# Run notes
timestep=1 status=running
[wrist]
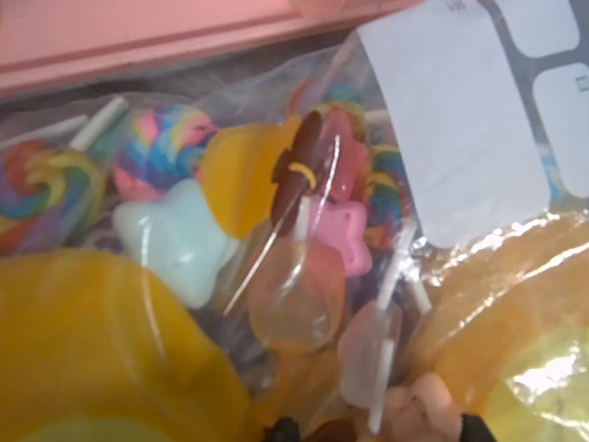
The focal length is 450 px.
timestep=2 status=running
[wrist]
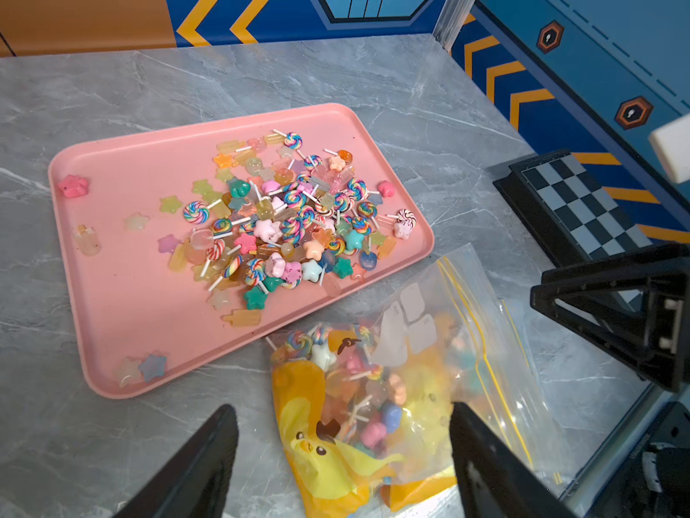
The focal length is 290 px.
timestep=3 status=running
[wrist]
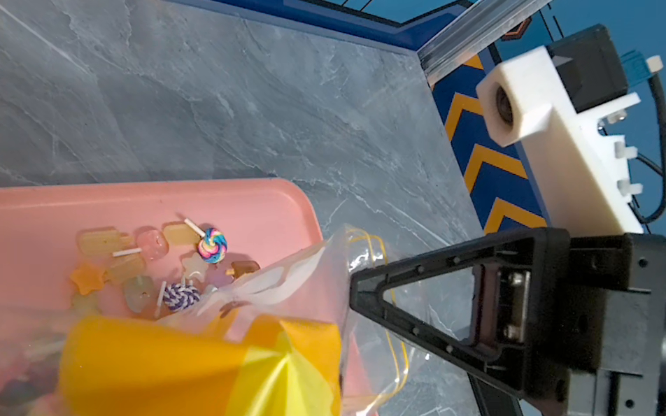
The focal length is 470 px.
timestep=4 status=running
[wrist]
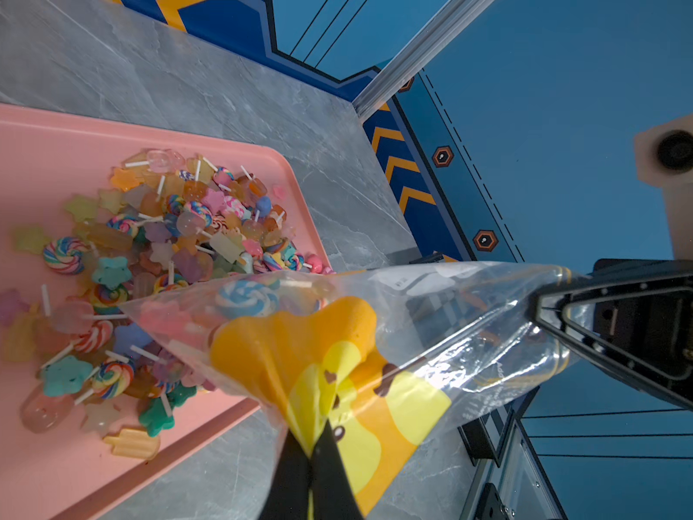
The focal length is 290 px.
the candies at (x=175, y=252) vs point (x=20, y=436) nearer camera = point (x=20, y=436)
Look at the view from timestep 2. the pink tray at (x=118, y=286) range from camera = 271 mm
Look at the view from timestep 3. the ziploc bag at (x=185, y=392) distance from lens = 74 mm
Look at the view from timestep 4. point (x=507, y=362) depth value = 163 mm
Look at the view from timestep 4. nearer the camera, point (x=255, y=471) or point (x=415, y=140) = point (x=255, y=471)
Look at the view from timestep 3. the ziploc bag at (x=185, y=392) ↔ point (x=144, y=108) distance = 332 mm
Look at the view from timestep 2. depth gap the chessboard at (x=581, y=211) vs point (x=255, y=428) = 181 mm
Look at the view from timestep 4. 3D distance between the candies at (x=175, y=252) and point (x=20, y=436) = 131 mm
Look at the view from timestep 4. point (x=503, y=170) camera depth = 631 mm
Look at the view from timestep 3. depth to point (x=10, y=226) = 257 mm
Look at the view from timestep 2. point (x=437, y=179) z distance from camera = 446 mm
